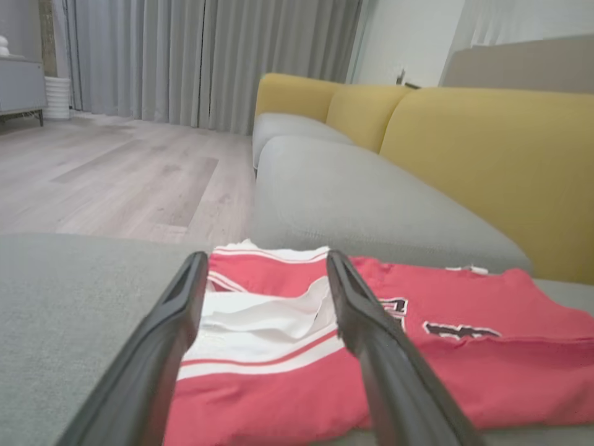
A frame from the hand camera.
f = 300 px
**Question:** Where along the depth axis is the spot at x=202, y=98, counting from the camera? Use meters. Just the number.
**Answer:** 3.27

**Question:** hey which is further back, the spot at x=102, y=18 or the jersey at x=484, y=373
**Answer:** spot at x=102, y=18

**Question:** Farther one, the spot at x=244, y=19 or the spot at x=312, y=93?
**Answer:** spot at x=244, y=19

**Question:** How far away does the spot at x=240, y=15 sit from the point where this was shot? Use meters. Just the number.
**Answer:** 3.03

